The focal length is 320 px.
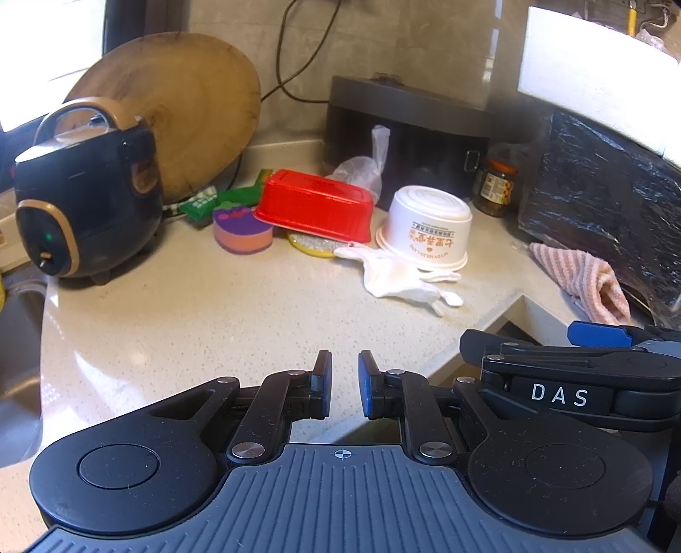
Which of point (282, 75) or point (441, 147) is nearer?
point (441, 147)

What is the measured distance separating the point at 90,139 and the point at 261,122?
464 mm

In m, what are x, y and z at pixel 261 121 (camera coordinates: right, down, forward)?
(-0.187, -0.358, 0.629)

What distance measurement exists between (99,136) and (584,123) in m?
0.65

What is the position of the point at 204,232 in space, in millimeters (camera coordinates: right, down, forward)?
(-211, -73, 439)

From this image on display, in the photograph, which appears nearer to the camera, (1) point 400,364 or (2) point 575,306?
(1) point 400,364

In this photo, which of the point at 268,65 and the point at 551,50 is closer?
the point at 551,50

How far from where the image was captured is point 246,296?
33.9 cm

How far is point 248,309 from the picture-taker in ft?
1.06

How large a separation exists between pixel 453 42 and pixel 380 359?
755 millimetres

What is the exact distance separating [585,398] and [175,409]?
12.9 centimetres

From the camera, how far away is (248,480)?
0.05 meters

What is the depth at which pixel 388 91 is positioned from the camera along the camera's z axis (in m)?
0.44

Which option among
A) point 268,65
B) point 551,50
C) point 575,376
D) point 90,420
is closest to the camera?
point 575,376

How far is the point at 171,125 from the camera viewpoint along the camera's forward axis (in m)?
0.42

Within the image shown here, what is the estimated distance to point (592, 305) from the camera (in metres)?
0.34

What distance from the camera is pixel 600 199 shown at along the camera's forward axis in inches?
14.50

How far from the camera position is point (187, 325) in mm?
293

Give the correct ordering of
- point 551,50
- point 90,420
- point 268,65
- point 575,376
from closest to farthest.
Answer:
point 575,376 → point 90,420 → point 551,50 → point 268,65

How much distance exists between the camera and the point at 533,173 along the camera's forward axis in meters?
0.47

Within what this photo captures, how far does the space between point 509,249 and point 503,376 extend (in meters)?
0.47

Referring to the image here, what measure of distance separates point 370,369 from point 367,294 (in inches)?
9.76

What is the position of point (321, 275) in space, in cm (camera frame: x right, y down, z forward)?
(-2.9, -0.5, 38.5)
